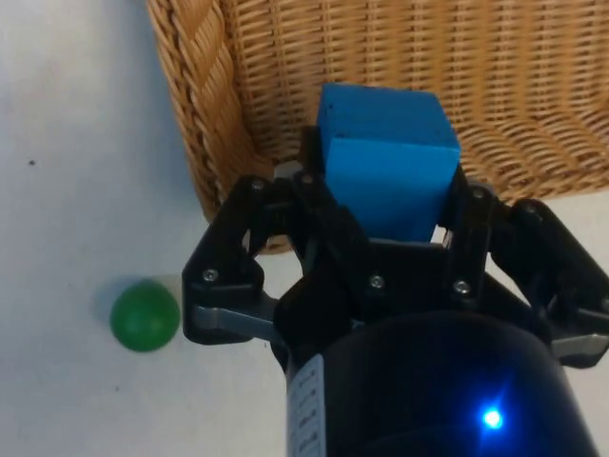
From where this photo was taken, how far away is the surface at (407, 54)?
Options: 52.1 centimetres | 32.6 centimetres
32.6 centimetres
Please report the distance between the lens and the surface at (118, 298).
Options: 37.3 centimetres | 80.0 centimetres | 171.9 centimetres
37.3 centimetres
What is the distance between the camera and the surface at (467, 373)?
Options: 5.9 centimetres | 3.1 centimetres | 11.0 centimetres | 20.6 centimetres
11.0 centimetres
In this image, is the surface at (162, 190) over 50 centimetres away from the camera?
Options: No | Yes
No
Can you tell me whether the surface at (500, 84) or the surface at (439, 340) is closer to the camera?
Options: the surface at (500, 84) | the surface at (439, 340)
the surface at (439, 340)
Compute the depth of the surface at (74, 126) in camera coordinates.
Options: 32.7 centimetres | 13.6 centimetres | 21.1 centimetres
32.7 centimetres
